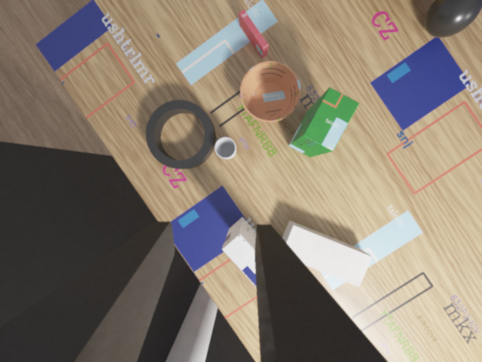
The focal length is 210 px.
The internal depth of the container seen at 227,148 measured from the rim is 1.3 in.
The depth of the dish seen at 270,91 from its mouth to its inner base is 1.3 in.
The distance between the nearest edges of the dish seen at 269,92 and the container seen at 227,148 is 1.7 in.
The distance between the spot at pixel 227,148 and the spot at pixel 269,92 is 4.3 in.
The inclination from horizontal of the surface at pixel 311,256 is 0°.
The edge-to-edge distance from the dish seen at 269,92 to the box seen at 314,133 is 0.8 in.
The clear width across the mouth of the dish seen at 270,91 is 3.1 in.
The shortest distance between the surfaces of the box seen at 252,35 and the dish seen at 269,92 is 0.9 in.
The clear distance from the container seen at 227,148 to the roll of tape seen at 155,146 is 0.3 in.
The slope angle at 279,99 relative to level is 0°.
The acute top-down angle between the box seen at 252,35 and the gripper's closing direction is 53°.
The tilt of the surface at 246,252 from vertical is 90°.
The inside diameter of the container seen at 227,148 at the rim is 1.1 in.
